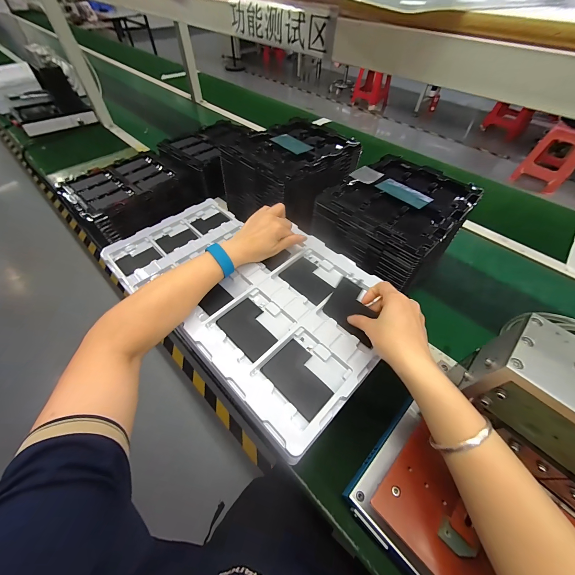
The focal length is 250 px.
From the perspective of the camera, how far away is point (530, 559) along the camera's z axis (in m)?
0.186

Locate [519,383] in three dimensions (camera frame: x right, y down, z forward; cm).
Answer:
(20.0, 8.3, 22.0)

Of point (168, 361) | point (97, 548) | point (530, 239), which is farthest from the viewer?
point (168, 361)

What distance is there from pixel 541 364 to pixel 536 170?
2684 millimetres

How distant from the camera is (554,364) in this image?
22.3cm

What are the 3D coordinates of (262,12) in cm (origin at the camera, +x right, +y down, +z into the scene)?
(-3.5, -38.9, 36.0)

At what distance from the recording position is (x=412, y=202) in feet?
1.525

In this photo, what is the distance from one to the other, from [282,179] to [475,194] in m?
0.374

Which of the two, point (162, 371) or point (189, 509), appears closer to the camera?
point (189, 509)

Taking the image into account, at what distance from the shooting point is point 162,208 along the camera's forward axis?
2.273 feet

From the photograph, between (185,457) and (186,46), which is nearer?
(185,457)

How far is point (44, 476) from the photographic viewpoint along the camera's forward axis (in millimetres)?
188

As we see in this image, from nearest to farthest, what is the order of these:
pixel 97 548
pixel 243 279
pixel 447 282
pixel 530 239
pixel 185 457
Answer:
1. pixel 97 548
2. pixel 243 279
3. pixel 447 282
4. pixel 530 239
5. pixel 185 457

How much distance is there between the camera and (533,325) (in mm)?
244

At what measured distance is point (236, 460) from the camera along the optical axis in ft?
2.983

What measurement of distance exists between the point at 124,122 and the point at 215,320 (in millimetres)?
1932

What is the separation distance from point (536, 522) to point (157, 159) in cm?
95.0

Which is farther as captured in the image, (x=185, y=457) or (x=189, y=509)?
(x=185, y=457)

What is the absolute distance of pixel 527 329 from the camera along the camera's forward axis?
0.242m

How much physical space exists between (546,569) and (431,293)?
489mm

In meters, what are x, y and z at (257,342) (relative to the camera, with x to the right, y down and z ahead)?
(-0.042, 0.077, 0.357)

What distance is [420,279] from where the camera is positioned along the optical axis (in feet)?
2.004

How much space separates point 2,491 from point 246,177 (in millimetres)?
578
